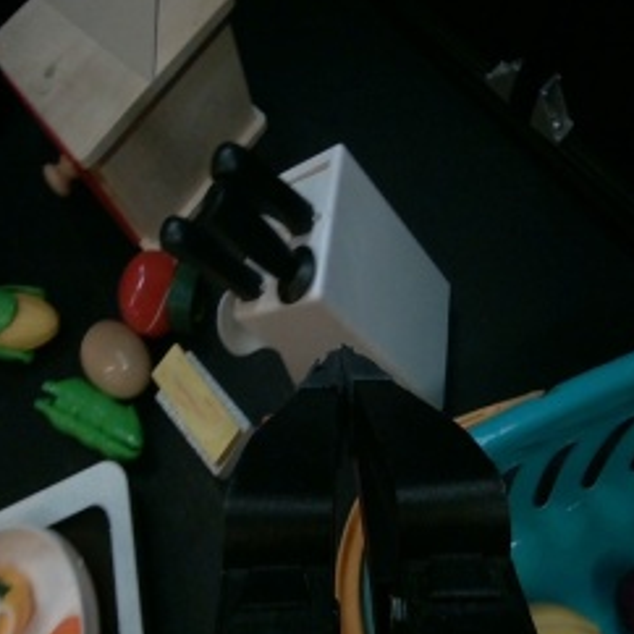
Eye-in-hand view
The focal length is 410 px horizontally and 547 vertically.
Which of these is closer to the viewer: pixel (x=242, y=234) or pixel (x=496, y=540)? pixel (x=496, y=540)
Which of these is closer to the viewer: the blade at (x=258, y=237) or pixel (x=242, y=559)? pixel (x=242, y=559)
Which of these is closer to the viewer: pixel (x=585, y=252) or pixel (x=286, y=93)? pixel (x=585, y=252)
